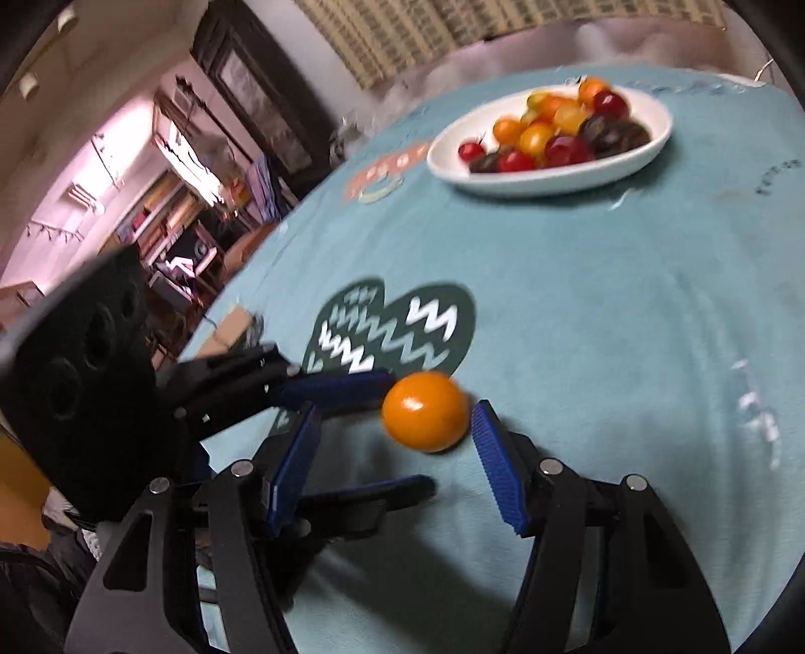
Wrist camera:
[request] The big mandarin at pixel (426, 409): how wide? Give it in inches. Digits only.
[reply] 1.4
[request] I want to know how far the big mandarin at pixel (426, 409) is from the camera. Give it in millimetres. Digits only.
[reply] 124
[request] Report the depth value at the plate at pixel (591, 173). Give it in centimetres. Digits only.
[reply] 15.7
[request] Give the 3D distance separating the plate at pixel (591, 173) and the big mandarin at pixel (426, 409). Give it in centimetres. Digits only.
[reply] 18.0
